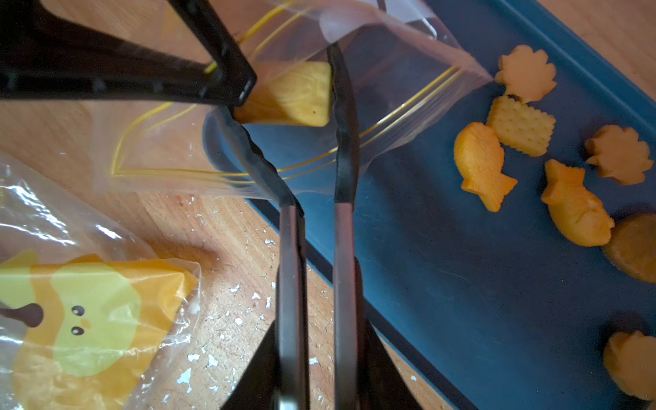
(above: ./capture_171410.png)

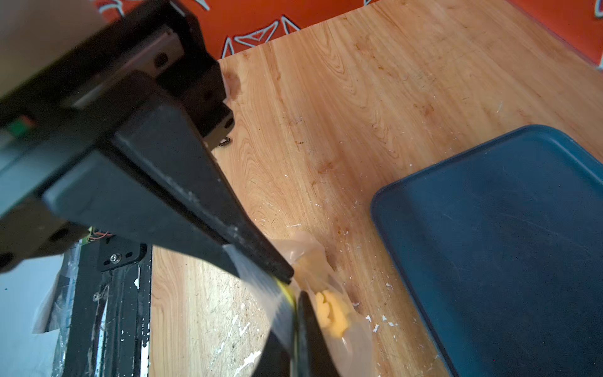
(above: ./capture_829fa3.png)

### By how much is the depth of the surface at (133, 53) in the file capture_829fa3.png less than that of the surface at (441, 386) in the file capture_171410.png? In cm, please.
9.6

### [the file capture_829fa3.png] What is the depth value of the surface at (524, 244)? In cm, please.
23.9

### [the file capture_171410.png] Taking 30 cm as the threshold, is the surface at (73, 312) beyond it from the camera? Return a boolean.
false

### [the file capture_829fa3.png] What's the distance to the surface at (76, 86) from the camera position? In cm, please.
7.1

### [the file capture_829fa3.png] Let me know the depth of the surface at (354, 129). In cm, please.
34.1

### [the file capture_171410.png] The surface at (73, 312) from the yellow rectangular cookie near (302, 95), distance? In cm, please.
19.6

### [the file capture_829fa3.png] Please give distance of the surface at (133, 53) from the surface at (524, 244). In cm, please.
37.4

